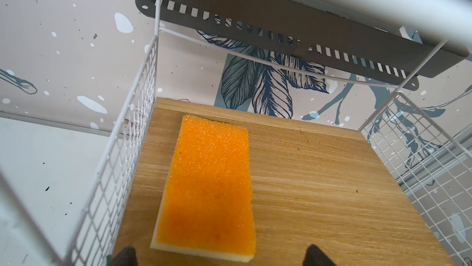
[request] Can you tell if your hand is to the left of the bottom board at 329,198? Reply YES or NO.
[reply] YES
[request] If the camera-carrying gripper advances 20cm, do the fingertips travel past the point even with the bottom board at 329,198? Reply YES or NO.
[reply] YES
[request] For the bottom board at 329,198 to end up at the orange sponge, does it shift right or left?
[reply] left
[request] Would a 2.6cm forward shift leave the gripper's fingertips beyond the orange sponge? Reply YES or NO.
[reply] NO
